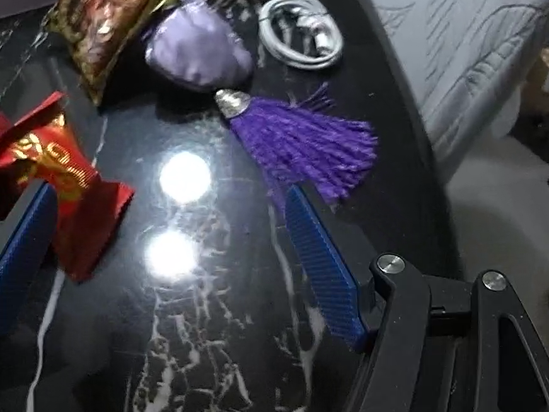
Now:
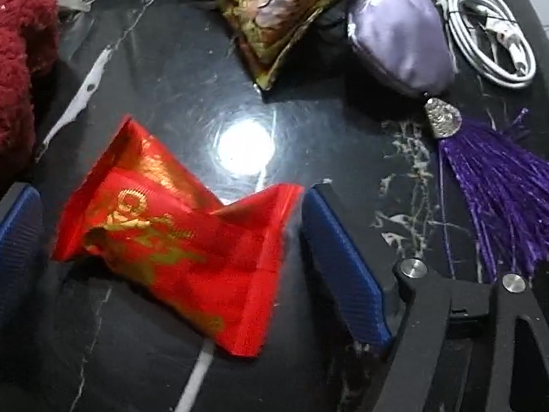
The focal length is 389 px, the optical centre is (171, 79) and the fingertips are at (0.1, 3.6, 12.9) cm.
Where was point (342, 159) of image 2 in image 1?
[151, 146]
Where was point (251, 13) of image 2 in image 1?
[84, 55]
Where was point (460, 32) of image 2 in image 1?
[266, 35]
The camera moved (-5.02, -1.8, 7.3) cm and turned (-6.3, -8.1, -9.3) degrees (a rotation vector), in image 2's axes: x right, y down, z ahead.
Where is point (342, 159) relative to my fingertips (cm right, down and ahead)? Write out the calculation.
Same point in image 1: (151, 146)
Lens distortion: too large to triangulate
Depth by eye ≈ 13.6 cm
Right of the camera ≈ 6.5 cm
Down from the camera ≈ 3.1 cm
From the fingertips = (right, down, depth) - fingertips = (6.5, 3.1, 13.6) - (0.1, 3.6, 12.9) = (6.4, -0.5, 0.7) cm
Is that point where the fingertips would close? no
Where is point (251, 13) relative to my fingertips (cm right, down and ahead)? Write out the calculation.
Same point in image 1: (84, 55)
Lens distortion: small
Corrected for the turn = (84, 55) rotated by (6.3, 8.1, 9.3) degrees = (148, 3)
Parallax in x = 148 - 251 = -103 px
Pixels from centre = 148 - 171 = -23 px
Depth = (focal length × move right - pixels from centre × move ahead) / parallax = (389 × (-5.02) - (-23) × 7.3) / (-103) = (-1952.78 - (-167.9)) / (-103) = -1784.88 / (-103) = 17.3 cm
Right of the camera = (x - centre x) × depth / focal length = (251 - 171) × 17.3 / 389 = 3.6 cm
Down from the camera = (y - centre y) × depth / focal length = (13 - 79) × 17.3 / 389 = -2.9 cm
From the fingertips = (right, down, depth) - fingertips = (3.6, -2.9, 17.3) - (0.1, 3.6, 12.9) = (3.5, -6.5, 4.4) cm
Is that point where the fingertips would close? no
